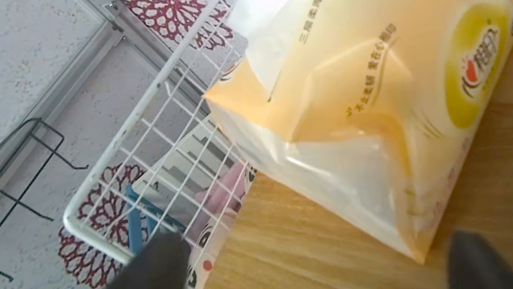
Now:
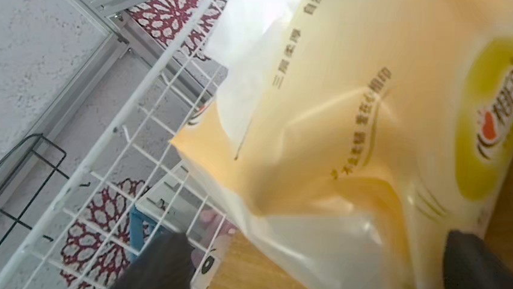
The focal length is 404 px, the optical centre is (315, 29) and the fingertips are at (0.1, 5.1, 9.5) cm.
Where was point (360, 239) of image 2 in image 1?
[371, 156]
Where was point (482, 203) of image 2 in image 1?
[466, 131]
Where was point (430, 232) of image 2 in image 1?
[428, 148]
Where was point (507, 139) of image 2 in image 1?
[485, 84]
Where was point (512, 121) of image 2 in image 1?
[489, 70]
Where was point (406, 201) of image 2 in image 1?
[407, 128]
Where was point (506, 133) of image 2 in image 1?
[484, 78]
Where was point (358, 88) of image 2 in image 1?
[370, 40]
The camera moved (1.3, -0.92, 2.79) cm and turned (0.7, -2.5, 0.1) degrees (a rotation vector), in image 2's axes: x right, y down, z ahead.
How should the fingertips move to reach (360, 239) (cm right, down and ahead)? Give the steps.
Match in image 1: (371, 156)
Lens distortion: small
Corrected for the turn = (371, 156) rotated by (-0.7, 2.5, -0.1) degrees = (390, 162)
Parallax in y = 162 − 239 = -77 px
Pixels from centre = 162 − 29 = 133 px
Depth = (focal length × move down − pixels from centre × move ahead) / parallax = (404 × (-0.92) − 133 × 2.79) / (-77) = (-371.68 − 371.07) / (-77) = -742.75 / (-77) = 9.6 cm
Right of the camera ≈ 1.1 cm
Down from the camera ≈ 4.7 cm
Offset = (right, down, depth) − fingertips = (1.1, 4.7, 9.6) − (0.1, 5.1, 9.5) = (1.0, -0.4, 0.1) cm
Between the fingers? yes
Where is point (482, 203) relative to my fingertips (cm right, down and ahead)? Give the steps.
Match in image 1: (466, 131)
Lens distortion: small
Corrected for the turn = (466, 131) rotated by (-0.7, 2.5, -0.1) degrees = (487, 138)
Parallax in y = 138 − 203 = -65 px
Pixels from centre = 138 − 29 = 109 px
Depth = (focal length × move down − pixels from centre × move ahead) / parallax = (404 × (-0.92) − 109 × 2.79) / (-65) = (-371.68 − 304.11) / (-65) = -675.79 / (-65) = 10.4 cm
Right of the camera ≈ 4.3 cm
Down from the camera ≈ 4.2 cm
Offset = (right, down, depth) − fingertips = (4.3, 4.2, 10.4) − (0.1, 5.1, 9.5) = (4.2, -0.9, 0.9) cm
Between the fingers? maybe
